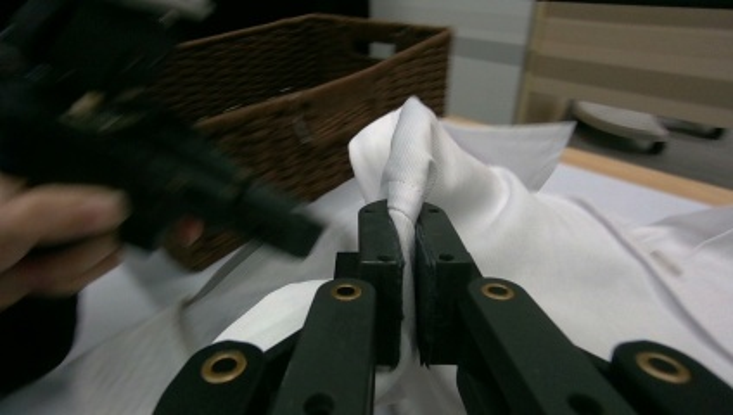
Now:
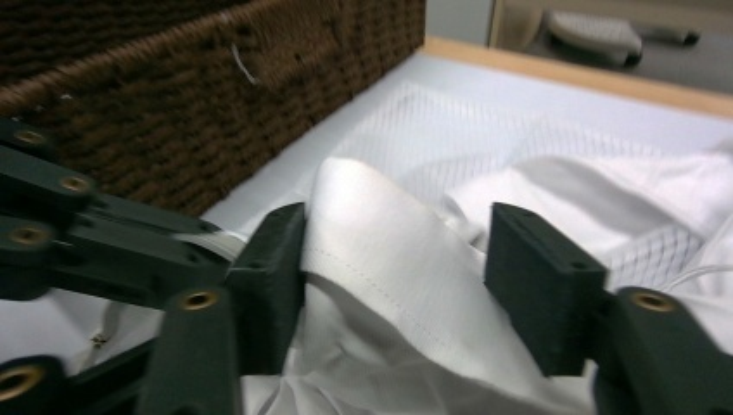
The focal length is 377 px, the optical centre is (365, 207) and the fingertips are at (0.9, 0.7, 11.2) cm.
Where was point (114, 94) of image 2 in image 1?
[214, 143]
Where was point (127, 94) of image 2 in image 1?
[221, 143]
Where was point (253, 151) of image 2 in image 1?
[297, 193]
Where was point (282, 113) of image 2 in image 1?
[324, 166]
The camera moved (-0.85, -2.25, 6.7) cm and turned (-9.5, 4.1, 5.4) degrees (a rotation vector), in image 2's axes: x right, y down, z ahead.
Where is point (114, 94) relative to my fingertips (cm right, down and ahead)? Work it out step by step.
Same point in image 1: (214, 143)
Lens distortion: small
With the camera's turn undone = (214, 143) rotated by (9.5, -4.1, -5.4) degrees = (166, 90)
Parallax in x = 166 - 114 = 52 px
Pixels from centre = 166 - 365 = -199 px
Depth = (focal length × move right - pixels from centre × move ahead) / parallax = (377 × (-0.85) - (-199) × 6.7) / 52 = (-320.45 - (-1333.3)) / 52 = 1012.85 / 52 = 19.5 cm
Right of the camera ≈ -13.2 cm
Down from the camera ≈ -5.9 cm
Offset = (right, down, depth) - fingertips = (-13.2, -5.9, 19.5) - (0.9, 0.7, 11.2) = (-14.1, -6.6, 8.3) cm
Between the fingers? no
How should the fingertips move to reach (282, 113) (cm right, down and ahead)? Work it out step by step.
Same point in image 1: (324, 166)
Lens distortion: small
With the camera's turn undone = (324, 166) rotated by (9.5, -4.1, -5.4) degrees = (288, 106)
Parallax in y = 106 - 113 = -7 px, too small to triangulate
Estimated depth ≈ 29.2 cm
Right of the camera = (x - centre x) × depth / focal length = (282 - 365) × 29.2 / 377 = -6.4 cm
Down from the camera = (y - centre y) × depth / focal length = (113 - 207) × 29.2 / 377 = -7.3 cm
Offset = (right, down, depth) - fingertips = (-6.4, -7.3, 29.2) - (0.9, 0.7, 11.2) = (-7.3, -8.0, 18.0) cm
Between the fingers? no
